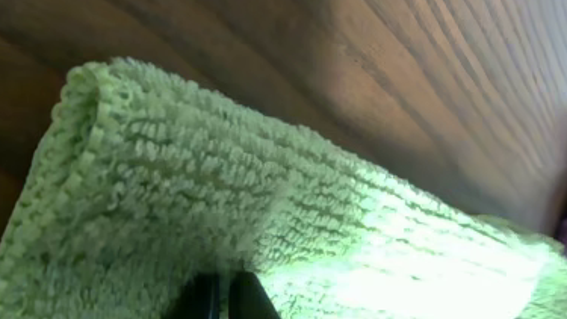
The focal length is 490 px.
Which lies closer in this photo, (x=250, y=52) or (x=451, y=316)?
(x=250, y=52)

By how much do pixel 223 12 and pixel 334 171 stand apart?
43 millimetres

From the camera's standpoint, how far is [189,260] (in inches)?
3.35

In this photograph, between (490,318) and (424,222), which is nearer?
(424,222)

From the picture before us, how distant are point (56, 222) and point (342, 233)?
7.0 cm

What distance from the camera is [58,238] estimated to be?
65 mm

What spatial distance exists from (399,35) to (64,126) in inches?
3.66

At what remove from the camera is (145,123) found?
67mm

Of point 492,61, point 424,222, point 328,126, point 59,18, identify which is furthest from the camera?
point 492,61

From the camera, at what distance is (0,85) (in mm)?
57

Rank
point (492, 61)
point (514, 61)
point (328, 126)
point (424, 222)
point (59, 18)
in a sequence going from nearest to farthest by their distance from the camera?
1. point (59, 18)
2. point (328, 126)
3. point (424, 222)
4. point (492, 61)
5. point (514, 61)

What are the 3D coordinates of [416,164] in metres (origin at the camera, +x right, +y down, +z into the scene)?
(0.042, 0.001, 0.166)

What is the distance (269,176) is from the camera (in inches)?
3.60

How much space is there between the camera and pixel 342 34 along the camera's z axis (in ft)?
0.360

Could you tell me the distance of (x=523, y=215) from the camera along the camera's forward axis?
0.311 meters

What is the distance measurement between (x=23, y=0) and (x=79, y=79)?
0.040 feet

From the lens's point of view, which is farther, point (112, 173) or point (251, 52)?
point (251, 52)

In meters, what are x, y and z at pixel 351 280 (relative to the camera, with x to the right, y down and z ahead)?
(0.017, 0.030, 0.131)

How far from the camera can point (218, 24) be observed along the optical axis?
8.1cm

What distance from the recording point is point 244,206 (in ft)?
0.291

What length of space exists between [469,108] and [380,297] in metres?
0.080

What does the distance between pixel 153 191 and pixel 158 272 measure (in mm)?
17

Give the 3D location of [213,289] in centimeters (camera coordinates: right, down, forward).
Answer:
(-1.2, 2.2, 8.6)
